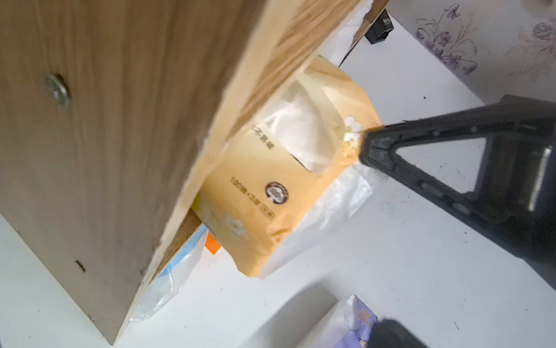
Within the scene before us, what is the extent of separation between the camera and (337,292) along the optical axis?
1.478ft

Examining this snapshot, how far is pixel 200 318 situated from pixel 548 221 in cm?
27.7

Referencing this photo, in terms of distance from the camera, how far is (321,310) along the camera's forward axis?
0.434 meters

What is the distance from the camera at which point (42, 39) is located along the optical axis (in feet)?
0.243

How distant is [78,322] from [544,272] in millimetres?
326

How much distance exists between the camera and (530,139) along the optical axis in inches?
8.40

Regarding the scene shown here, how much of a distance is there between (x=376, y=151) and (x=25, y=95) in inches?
7.01

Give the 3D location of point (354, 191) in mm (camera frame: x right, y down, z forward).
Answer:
(38, 7, 227)

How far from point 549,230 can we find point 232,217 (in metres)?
0.143

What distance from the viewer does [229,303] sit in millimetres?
397

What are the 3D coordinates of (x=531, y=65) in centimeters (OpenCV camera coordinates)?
(38.3, -16.6, 70.3)

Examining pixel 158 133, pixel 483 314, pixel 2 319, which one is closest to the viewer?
pixel 158 133

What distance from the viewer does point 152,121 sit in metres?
0.068

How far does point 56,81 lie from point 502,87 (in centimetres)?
79.3

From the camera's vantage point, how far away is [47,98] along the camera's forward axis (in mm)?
90

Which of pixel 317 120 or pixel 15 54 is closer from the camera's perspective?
pixel 15 54

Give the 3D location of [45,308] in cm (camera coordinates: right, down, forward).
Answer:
(-20.6, 11.3, 32.5)

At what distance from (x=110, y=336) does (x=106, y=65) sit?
0.968 feet

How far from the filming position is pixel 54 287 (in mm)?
333

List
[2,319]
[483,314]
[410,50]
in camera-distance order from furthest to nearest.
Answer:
1. [410,50]
2. [483,314]
3. [2,319]

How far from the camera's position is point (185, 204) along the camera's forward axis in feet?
0.293

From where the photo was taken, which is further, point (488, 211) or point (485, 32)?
point (485, 32)
